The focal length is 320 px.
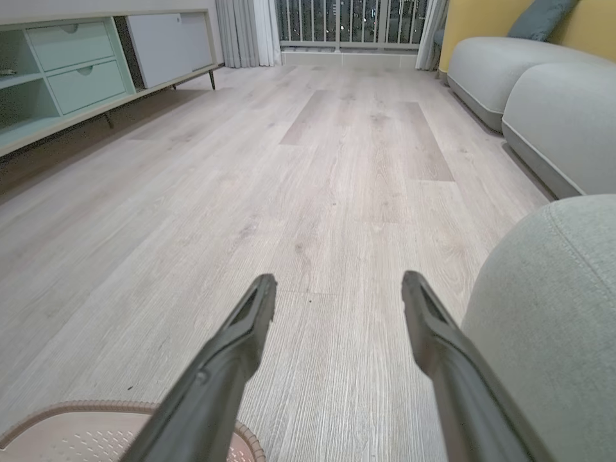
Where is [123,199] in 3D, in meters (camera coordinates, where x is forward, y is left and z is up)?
(1.133, 0.621, 0.104)

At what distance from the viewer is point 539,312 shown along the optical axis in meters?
0.277

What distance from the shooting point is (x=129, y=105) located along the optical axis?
7.458 feet

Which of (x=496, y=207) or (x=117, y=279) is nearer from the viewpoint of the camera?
(x=117, y=279)

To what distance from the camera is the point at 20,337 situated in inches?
26.36

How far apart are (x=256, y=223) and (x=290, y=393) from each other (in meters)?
0.535

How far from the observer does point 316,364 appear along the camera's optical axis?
574 mm

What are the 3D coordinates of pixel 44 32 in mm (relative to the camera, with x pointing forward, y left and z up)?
(1183, 945, 714)

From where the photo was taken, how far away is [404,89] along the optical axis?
97.16 inches

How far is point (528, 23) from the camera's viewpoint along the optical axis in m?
1.978

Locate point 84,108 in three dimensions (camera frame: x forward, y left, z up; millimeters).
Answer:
(1410, 941, 519)

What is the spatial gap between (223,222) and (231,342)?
92.3cm

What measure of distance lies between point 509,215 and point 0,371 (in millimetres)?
1263

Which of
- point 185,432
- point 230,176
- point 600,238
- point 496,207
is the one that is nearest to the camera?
point 185,432

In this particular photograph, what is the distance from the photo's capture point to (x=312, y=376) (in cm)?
55.5

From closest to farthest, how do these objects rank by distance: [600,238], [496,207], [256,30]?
[600,238] → [496,207] → [256,30]

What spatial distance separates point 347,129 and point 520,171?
0.860m

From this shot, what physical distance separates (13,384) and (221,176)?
0.846 metres

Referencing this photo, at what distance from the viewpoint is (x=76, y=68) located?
4.390 feet

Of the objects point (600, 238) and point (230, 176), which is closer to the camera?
point (600, 238)

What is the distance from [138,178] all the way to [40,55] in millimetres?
540

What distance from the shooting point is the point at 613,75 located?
89.2cm
